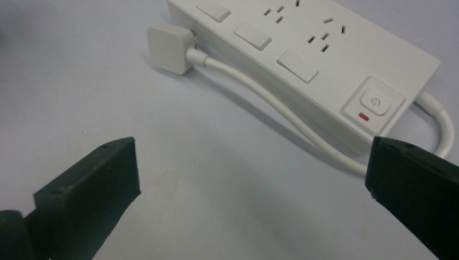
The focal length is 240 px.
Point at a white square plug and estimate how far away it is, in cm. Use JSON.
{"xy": [168, 48], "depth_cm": 19.0}
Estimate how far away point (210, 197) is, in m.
0.174
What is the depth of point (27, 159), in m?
0.197
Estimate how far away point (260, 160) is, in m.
0.180
